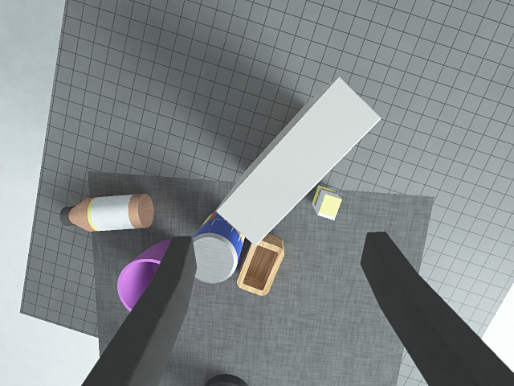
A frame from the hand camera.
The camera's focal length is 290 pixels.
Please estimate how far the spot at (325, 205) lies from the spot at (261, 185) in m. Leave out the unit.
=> 0.190
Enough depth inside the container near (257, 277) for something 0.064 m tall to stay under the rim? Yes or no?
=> no
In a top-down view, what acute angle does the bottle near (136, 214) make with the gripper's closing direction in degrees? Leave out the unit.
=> 4
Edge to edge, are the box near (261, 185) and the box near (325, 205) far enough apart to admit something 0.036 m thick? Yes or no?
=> yes
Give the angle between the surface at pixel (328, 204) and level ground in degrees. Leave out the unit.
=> 0
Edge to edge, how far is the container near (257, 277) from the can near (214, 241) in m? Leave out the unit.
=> 0.012
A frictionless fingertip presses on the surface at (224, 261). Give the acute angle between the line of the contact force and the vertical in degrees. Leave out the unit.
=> 0
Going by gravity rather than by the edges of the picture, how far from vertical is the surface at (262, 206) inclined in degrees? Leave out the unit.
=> 90
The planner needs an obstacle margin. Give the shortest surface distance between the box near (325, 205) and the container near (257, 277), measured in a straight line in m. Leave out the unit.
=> 0.075
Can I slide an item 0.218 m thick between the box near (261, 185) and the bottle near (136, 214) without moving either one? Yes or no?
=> no
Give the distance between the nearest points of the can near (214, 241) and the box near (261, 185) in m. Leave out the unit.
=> 0.055
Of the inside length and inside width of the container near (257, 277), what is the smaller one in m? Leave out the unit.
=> 0.034
